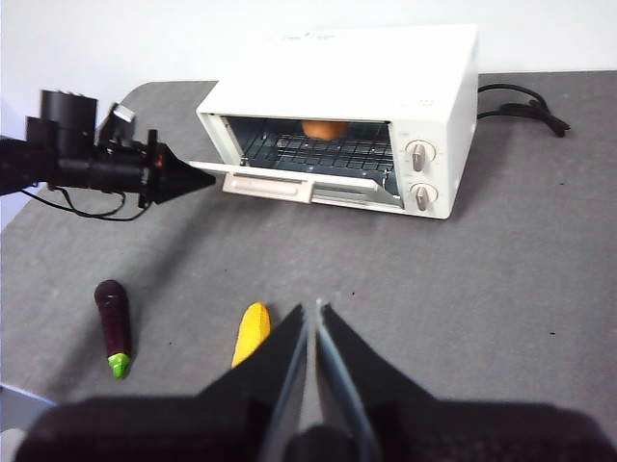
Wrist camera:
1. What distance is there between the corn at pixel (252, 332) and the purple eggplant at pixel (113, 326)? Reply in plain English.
A straight line from the corn to the purple eggplant would be 22.3 cm long.
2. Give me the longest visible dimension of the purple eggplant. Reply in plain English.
End to end, the purple eggplant spans about 15.4 cm.
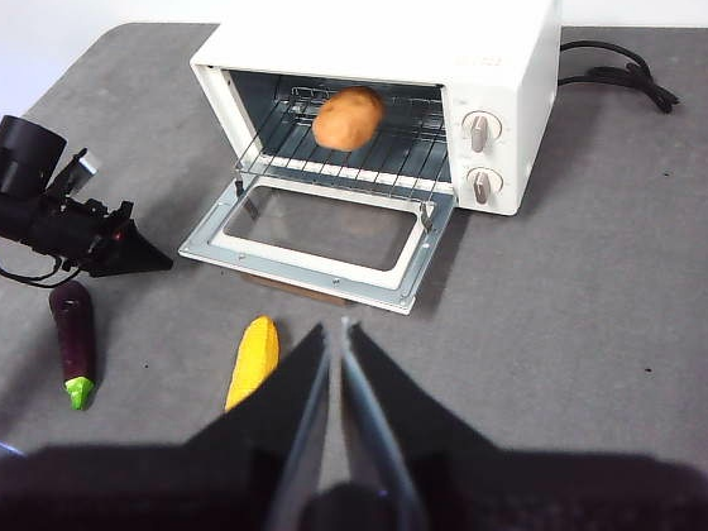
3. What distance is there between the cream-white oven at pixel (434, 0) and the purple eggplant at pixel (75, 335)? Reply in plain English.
A straight line from the cream-white oven to the purple eggplant would be 53.8 cm long.
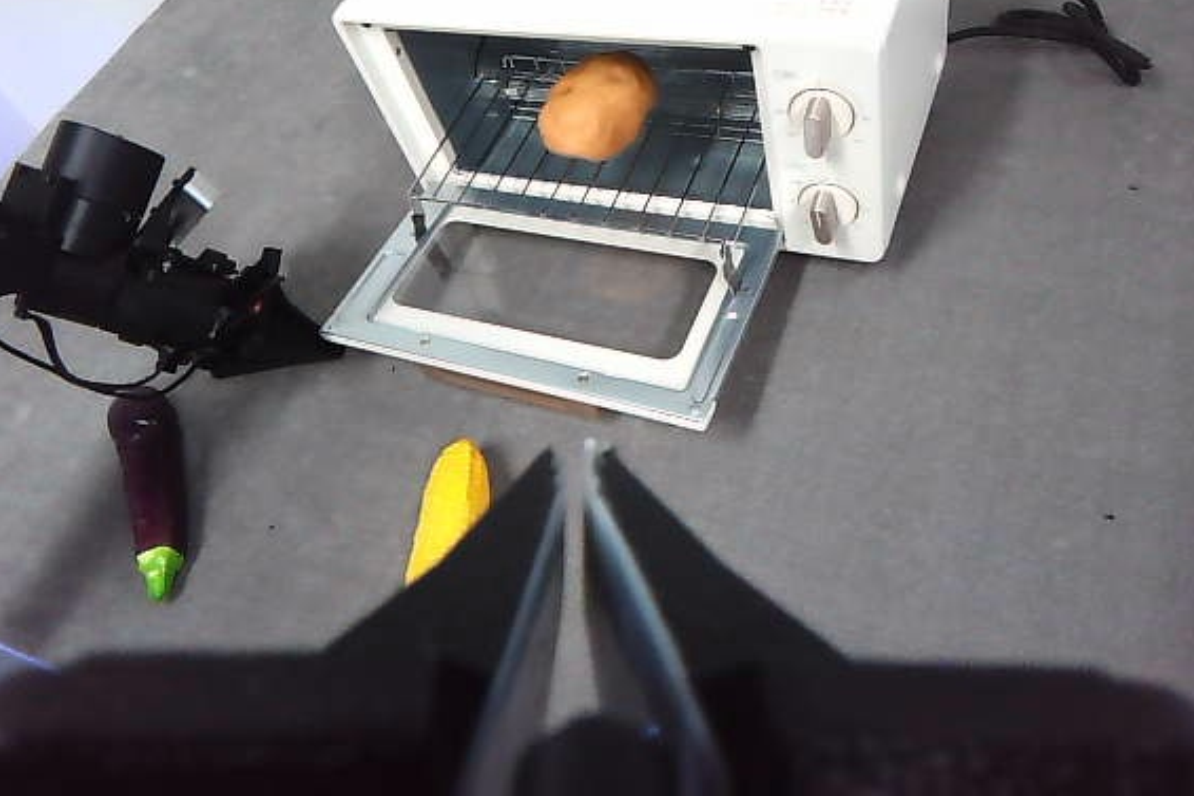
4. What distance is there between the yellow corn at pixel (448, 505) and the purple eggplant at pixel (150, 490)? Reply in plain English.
A straight line from the yellow corn to the purple eggplant would be 22.0 cm long.
